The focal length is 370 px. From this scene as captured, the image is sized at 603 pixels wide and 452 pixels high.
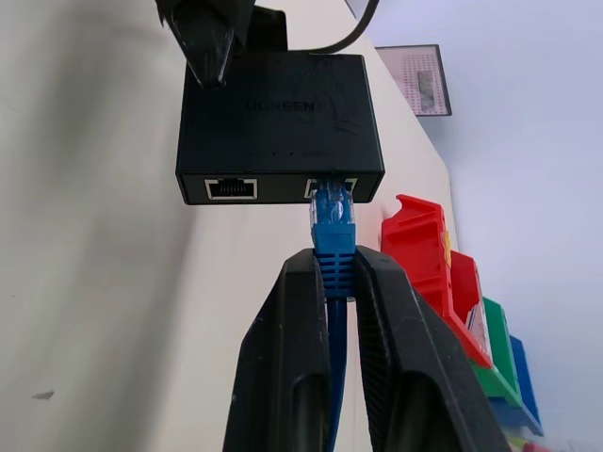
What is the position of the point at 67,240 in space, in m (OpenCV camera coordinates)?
(-0.101, 0.006, 0.162)

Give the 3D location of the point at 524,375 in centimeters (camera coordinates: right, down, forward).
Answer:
(37.4, 24.6, 60.5)

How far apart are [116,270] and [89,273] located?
0.012 m

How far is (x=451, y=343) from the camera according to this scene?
65mm

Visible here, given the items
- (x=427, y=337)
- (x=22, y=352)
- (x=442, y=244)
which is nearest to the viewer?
(x=427, y=337)

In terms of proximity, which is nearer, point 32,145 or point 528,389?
point 32,145

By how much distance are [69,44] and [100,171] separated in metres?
0.070

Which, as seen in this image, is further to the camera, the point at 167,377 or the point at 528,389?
the point at 528,389

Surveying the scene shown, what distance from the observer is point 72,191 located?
0.170 meters

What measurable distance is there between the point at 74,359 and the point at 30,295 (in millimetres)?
31

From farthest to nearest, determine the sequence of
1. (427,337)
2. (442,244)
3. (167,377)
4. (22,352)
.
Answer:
1. (442,244)
2. (167,377)
3. (22,352)
4. (427,337)

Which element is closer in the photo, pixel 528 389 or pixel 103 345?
pixel 103 345

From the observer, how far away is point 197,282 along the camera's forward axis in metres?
0.214

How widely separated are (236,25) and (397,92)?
2.099 feet

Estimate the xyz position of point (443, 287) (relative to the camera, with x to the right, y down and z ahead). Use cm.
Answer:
(14.7, 6.2, 37.2)

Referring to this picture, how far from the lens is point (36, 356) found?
14.1 cm

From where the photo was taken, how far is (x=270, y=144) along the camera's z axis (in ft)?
0.380

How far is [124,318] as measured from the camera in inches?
6.80

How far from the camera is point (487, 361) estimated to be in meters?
0.424

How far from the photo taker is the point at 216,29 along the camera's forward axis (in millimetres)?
103

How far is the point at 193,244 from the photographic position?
0.722 ft

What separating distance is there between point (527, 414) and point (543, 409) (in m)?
0.116

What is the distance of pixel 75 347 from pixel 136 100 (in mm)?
138
